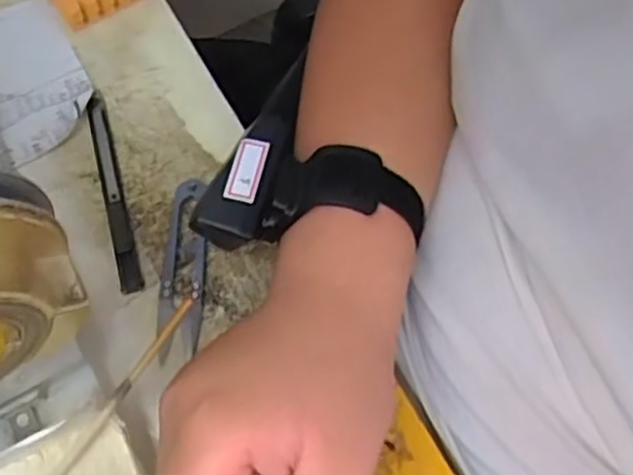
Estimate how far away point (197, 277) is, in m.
0.376
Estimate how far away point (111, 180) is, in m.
0.404
